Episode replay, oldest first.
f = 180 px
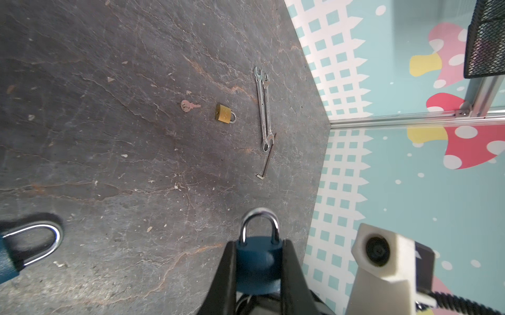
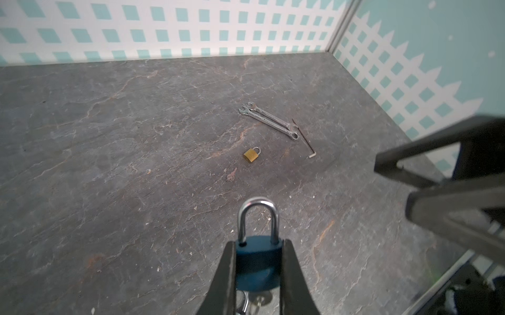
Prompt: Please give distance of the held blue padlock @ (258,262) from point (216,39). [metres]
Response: 0.639 meters

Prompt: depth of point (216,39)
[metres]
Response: 0.570 meters

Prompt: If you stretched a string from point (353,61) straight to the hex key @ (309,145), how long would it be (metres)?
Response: 0.494 meters

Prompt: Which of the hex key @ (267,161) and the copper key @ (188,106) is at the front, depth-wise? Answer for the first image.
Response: the copper key

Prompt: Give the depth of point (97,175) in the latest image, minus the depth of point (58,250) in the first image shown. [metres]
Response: 0.153 meters

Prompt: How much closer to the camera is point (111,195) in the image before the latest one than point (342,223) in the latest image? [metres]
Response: 0.171 meters

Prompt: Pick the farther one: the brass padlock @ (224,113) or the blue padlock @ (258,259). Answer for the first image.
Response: the brass padlock

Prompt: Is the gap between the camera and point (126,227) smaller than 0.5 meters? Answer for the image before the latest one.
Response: yes

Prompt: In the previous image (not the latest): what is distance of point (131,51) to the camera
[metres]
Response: 0.198 meters

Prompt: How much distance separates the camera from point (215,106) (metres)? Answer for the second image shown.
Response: 0.453 meters

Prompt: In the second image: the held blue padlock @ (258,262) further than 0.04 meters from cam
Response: yes

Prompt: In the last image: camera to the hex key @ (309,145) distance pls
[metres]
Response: 0.449 meters

